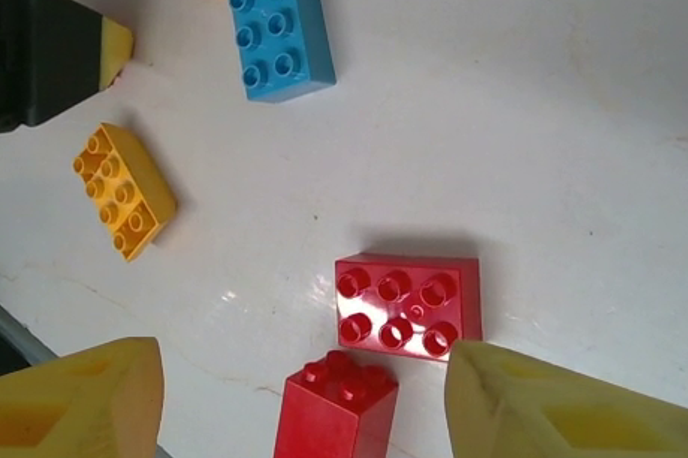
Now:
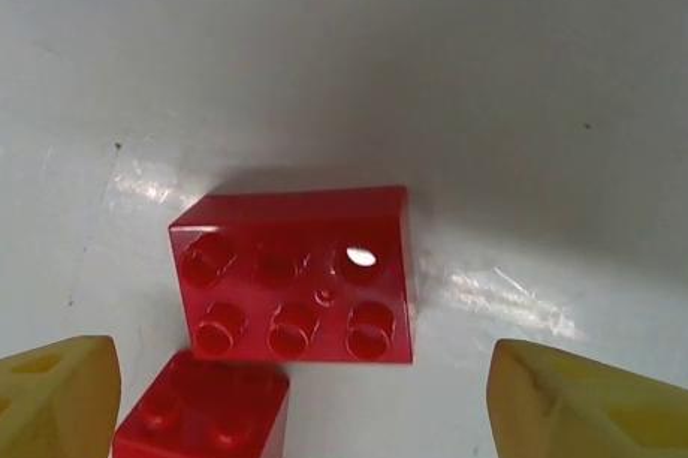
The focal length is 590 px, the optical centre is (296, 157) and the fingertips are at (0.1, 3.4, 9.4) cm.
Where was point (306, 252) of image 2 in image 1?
[408, 285]
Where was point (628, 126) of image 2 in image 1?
[618, 236]
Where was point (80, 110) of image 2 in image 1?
[298, 194]
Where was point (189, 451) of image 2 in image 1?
[327, 396]
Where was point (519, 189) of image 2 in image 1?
[549, 269]
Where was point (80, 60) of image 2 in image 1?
[302, 166]
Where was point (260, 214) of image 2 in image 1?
[387, 262]
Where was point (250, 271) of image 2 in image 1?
[376, 294]
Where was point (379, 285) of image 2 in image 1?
[447, 310]
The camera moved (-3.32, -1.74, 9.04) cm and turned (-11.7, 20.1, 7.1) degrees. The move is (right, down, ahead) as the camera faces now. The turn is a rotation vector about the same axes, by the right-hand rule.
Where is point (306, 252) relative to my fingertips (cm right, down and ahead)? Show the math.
In image 1: (408, 285)
Lens distortion: small
Without the rotation = (408, 285) rotated by (11.7, -20.1, -7.1) degrees = (206, 160)
Shift in x = 206 - 306 = -100 px
Pixels from centre = 206 - 296 = -90 px
Depth = (focal length * move right - pixels from centre * move ahead) / shift = (590 * (-3.32) - (-90) * 9.04) / (-100) = (-1958.8 - (-813.6)) / (-100) = -1145.2 / (-100) = 11.5 cm
Right of the camera = (x - centre x) * depth / focal length = (306 - 296) * 11.5 / 590 = 0.2 cm
Down from the camera = (y - centre y) * depth / focal length = (252 - 157) * 11.5 / 590 = 1.9 cm
From the fingertips = (right, down, depth) - fingertips = (0.2, 1.9, 11.5) - (0.1, 3.4, 9.4) = (0.1, -1.5, 2.1) cm
If I closed now, would that point be between the fingertips? no
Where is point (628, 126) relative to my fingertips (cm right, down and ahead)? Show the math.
In image 1: (618, 236)
Lens distortion: small
Without the rotation = (618, 236) rotated by (11.7, -20.1, -7.1) degrees = (383, 88)
Shift in x = 383 - 628 = -245 px
Pixels from centre = 383 - 296 = 87 px
Depth = (focal length * move right - pixels from centre * move ahead) / shift = (590 * (-3.32) - 87 * 9.04) / (-245) = (-1958.8 - 786.48) / (-245) = -2745.28 / (-245) = 11.2 cm
Right of the camera = (x - centre x) * depth / focal length = (628 - 296) * 11.2 / 590 = 6.3 cm
Down from the camera = (y - centre y) * depth / focal length = (126 - 157) * 11.2 / 590 = -0.6 cm
From the fingertips = (right, down, depth) - fingertips = (6.3, -0.6, 11.2) - (0.1, 3.4, 9.4) = (6.2, -4.0, 1.8) cm
If I closed now, would that point be between the fingertips? no
